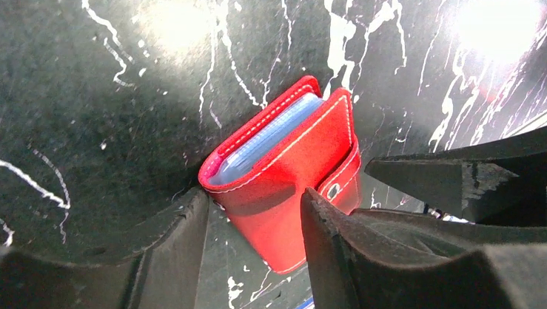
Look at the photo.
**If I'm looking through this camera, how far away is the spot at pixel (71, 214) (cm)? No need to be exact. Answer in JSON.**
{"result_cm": 11}

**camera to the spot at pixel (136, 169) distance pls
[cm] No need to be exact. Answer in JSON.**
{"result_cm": 12}

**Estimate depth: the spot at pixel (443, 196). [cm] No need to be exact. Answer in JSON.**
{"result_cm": 20}

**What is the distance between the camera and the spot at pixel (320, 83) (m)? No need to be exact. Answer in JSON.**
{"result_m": 0.16}

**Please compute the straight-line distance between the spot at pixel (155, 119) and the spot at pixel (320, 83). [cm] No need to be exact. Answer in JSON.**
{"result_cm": 8}

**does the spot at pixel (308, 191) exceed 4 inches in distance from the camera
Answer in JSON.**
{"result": true}

